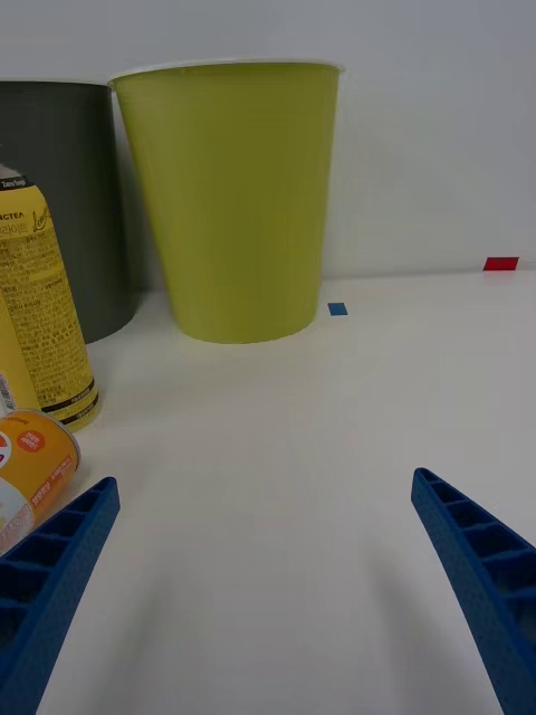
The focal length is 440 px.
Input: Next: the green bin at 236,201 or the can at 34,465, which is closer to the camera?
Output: The can
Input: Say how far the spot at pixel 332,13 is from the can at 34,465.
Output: About 50.5 centimeters
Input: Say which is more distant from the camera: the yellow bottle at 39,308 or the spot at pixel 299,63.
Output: The spot at pixel 299,63
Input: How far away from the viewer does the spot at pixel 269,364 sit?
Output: About 39.1 centimeters
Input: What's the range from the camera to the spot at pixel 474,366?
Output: About 37.0 centimeters
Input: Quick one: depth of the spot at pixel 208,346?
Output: About 42.6 centimeters
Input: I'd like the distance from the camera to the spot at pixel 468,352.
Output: About 39.2 centimeters
